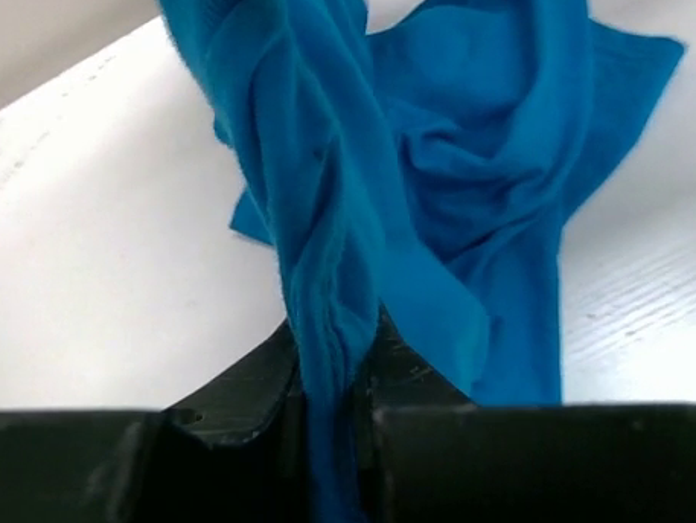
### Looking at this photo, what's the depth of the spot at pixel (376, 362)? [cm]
10 cm.

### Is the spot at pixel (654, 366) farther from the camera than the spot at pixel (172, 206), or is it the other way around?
The spot at pixel (172, 206).

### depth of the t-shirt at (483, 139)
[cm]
32 cm.

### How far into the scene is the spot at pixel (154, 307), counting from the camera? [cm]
40 cm.

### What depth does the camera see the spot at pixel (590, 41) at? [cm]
34 cm.

